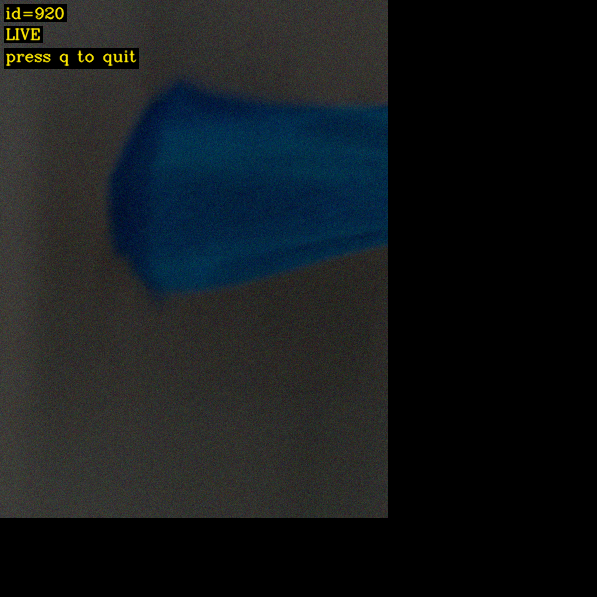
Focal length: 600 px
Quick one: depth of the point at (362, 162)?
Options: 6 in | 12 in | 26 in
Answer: 6 in
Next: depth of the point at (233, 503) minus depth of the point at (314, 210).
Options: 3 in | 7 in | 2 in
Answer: 7 in
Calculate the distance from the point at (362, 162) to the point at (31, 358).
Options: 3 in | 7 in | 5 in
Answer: 7 in
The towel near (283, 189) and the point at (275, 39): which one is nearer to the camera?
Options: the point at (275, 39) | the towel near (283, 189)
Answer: the towel near (283, 189)
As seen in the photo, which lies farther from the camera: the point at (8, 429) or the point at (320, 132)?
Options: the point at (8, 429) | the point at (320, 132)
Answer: the point at (8, 429)
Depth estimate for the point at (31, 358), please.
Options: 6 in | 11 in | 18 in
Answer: 11 in
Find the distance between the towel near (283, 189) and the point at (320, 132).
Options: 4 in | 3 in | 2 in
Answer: 3 in
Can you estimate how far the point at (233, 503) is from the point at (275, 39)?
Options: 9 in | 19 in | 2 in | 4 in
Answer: 9 in
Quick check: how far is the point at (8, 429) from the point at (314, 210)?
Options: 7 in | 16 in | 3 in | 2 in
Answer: 7 in
